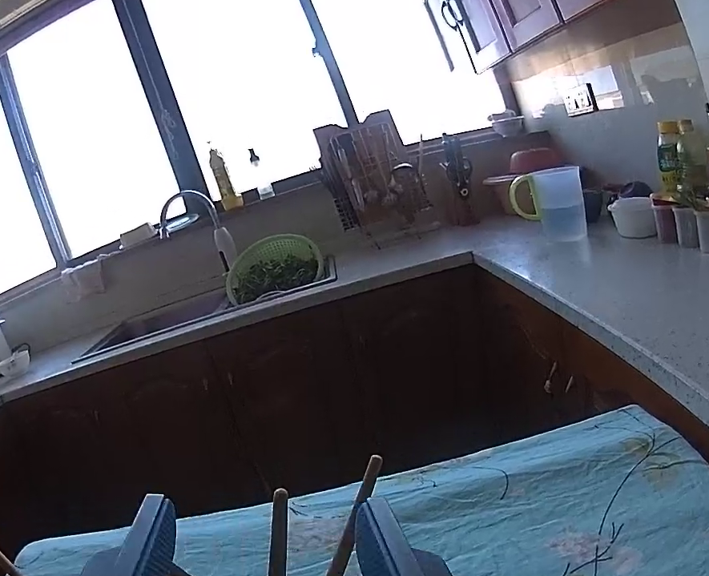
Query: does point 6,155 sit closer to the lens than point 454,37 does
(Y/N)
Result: N
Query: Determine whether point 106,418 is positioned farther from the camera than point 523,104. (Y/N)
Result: N
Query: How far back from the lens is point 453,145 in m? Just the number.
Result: 1.48
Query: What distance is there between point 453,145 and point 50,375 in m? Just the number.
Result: 1.39
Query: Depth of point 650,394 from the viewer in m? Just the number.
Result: 0.49
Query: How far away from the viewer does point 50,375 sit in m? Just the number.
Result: 1.20
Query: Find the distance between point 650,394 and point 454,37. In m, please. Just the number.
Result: 1.33
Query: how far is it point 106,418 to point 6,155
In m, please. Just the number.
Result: 1.34
